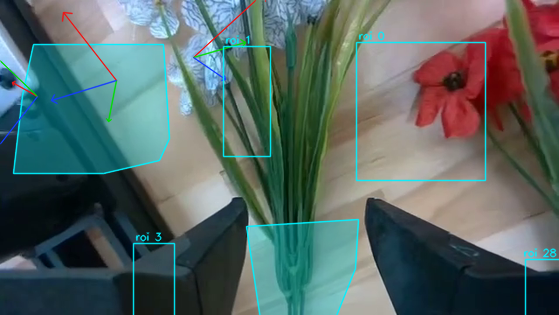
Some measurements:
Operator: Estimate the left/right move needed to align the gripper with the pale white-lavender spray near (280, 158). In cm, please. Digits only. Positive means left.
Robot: 1.1
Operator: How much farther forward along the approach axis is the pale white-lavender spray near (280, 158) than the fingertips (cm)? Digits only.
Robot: 2.3
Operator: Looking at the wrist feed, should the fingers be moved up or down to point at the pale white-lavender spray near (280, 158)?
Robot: up
